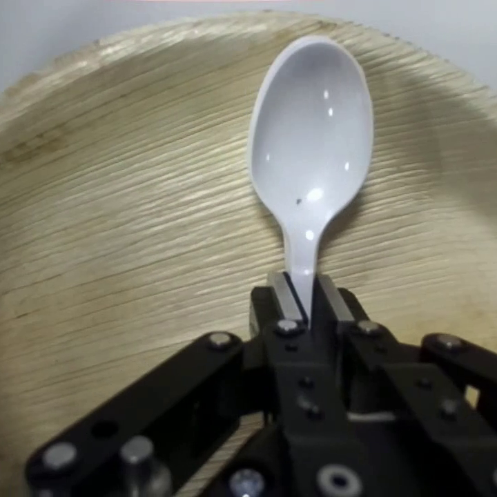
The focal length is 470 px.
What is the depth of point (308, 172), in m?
0.15
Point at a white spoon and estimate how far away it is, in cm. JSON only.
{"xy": [313, 131], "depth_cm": 15.0}
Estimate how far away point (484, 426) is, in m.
0.08
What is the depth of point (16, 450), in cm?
17.3
